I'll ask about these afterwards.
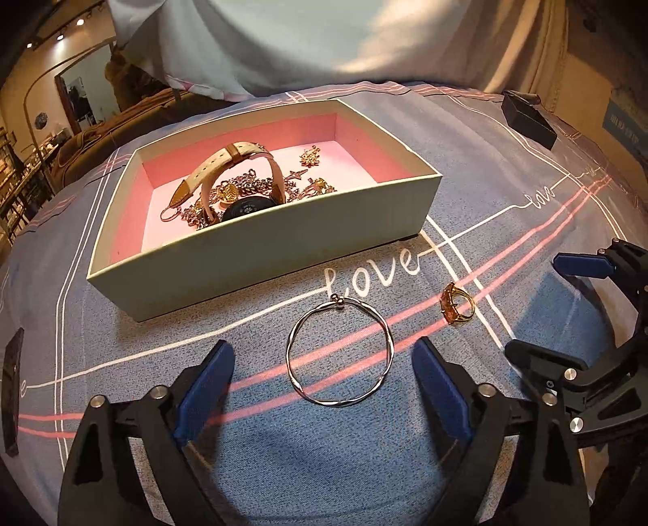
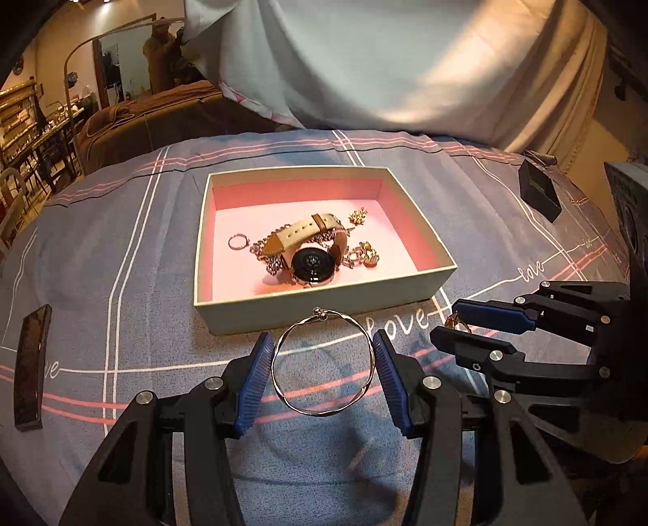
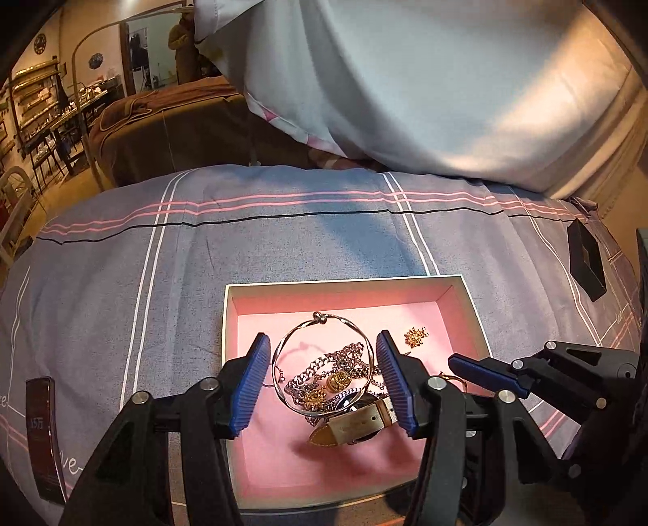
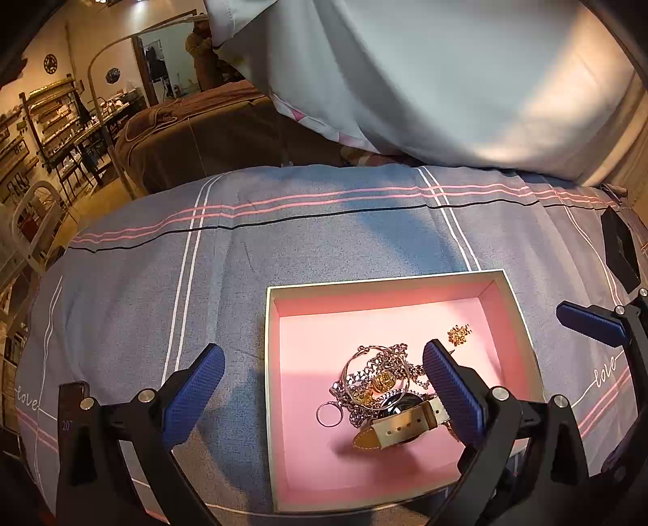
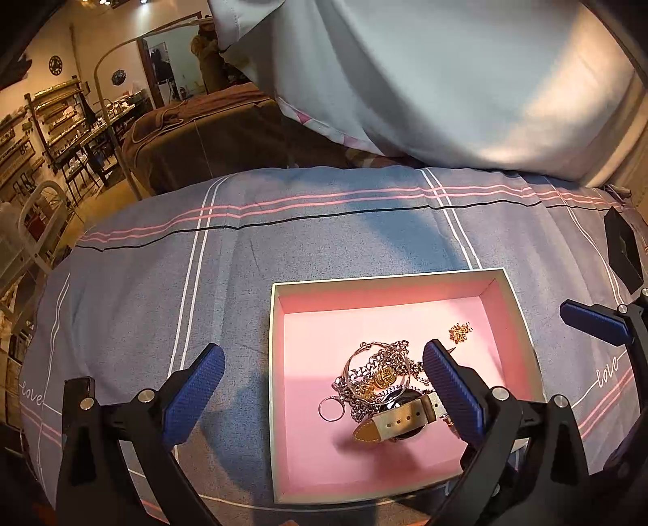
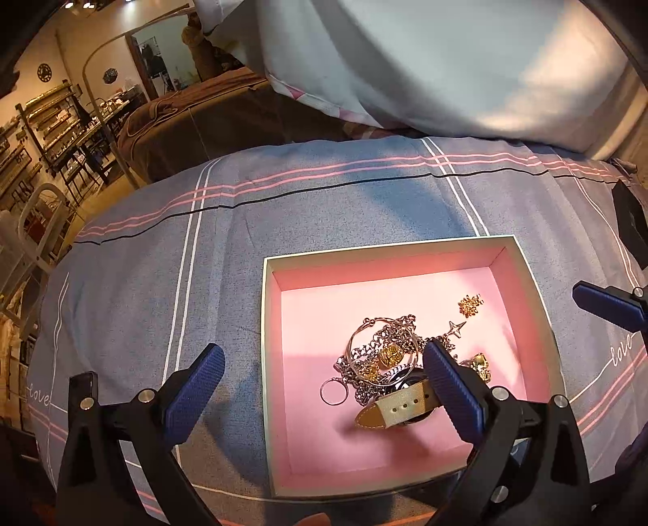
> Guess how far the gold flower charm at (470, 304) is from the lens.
Close to 7.3 in.
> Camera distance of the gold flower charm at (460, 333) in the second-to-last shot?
It's 7.8 in away.
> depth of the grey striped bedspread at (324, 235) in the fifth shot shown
About 10.5 in.
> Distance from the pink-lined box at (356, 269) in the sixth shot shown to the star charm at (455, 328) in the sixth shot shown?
Somewhere around 3.7 in.
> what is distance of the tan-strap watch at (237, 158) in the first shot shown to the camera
4.6 in or so.
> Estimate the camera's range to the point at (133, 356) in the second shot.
That's 6.0 in.
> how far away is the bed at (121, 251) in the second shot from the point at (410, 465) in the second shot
Estimated: 13.6 in.
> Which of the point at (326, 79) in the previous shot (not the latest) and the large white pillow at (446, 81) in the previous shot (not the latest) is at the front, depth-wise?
I'd say the large white pillow at (446, 81) in the previous shot (not the latest).
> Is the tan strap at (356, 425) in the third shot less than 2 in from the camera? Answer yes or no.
no
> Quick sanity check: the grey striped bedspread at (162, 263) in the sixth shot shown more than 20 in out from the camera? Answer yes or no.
no
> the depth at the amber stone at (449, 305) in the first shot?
Somewhere near 5.2 in.
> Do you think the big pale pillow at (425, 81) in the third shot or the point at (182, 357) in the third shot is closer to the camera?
The nearer one is the point at (182, 357) in the third shot.
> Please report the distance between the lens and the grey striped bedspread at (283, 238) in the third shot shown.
Around 10.2 in.
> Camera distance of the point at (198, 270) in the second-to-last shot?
Approximately 9.9 in.
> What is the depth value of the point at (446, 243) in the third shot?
I'd estimate 11.3 in.
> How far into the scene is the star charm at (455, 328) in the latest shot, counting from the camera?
7.0 in.
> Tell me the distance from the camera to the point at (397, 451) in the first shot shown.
Roughly 3.4 in from the viewpoint.
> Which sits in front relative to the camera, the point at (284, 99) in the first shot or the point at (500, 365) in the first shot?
The point at (500, 365) in the first shot is closer.
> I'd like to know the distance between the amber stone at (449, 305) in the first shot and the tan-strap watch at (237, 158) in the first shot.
About 5.7 in.
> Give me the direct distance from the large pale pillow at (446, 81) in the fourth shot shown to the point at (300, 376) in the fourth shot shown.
Roughly 16.0 in in a straight line.
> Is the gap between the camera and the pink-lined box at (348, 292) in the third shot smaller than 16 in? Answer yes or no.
yes
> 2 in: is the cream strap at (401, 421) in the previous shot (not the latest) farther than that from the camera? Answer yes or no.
yes
